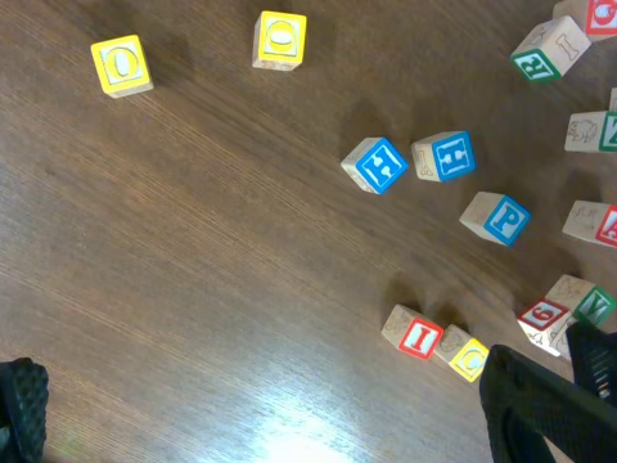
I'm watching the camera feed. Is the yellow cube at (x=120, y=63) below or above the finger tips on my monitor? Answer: above
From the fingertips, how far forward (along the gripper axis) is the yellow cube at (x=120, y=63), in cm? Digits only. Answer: 21.2
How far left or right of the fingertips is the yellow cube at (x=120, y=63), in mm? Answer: 82 to the left
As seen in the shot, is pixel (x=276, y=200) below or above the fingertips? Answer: above
